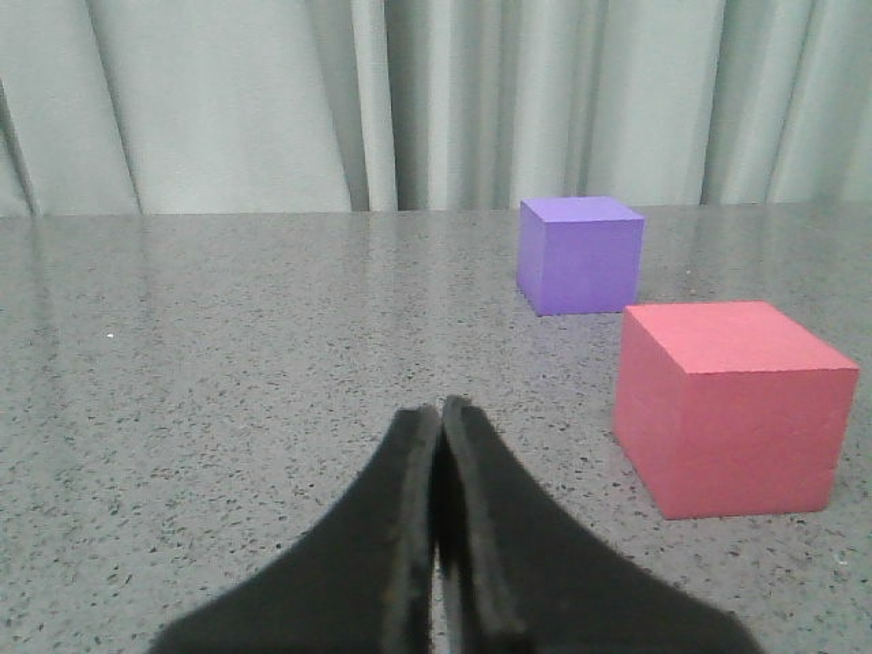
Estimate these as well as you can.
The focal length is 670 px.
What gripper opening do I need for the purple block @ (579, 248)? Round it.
0.08m.
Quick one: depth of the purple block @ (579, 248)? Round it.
0.40m.
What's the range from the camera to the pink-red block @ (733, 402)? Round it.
0.22m.
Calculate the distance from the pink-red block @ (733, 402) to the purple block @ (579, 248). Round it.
0.18m.
